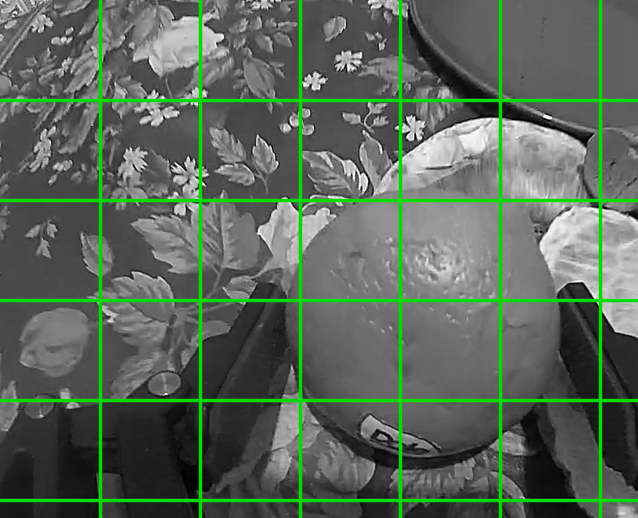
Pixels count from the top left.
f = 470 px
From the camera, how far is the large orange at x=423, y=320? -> 8.8 centimeters.
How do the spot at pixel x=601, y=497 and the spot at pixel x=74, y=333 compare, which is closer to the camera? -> The spot at pixel x=601, y=497.
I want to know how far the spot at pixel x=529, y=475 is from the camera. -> 11.3 centimeters.
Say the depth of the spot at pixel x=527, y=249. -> 9.3 centimeters.
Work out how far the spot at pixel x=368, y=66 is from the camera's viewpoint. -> 20.2 centimeters.
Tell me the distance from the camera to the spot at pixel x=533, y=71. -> 20.9 centimeters.
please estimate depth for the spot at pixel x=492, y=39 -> 22.2 centimeters.
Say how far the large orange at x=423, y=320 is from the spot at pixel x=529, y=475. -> 6.7 centimeters.
